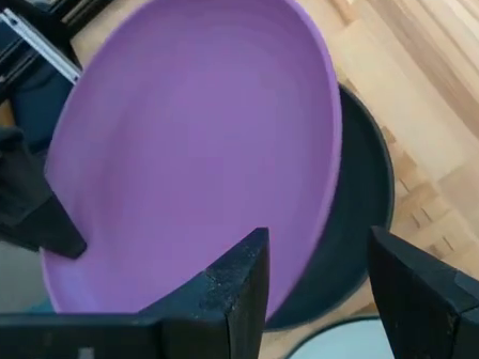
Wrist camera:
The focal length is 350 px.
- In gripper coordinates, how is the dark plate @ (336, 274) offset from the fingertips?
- Right by 2.1 centimeters; down by 8.7 centimeters; forward by 10.4 centimeters.
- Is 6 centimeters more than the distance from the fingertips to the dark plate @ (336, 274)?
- No.
